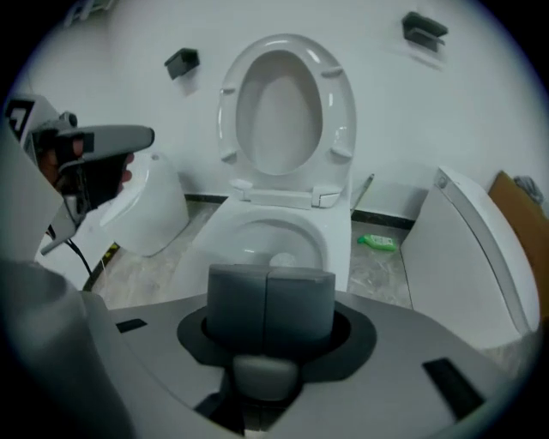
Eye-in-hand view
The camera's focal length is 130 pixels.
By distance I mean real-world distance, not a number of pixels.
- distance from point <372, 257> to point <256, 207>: 72.0cm
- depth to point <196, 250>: 27.9cm
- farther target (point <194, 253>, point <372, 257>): point <372, 257>
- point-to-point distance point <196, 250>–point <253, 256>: 19.4cm
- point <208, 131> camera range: 64.8cm
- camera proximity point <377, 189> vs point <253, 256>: point <253, 256>
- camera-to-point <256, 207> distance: 37.5cm
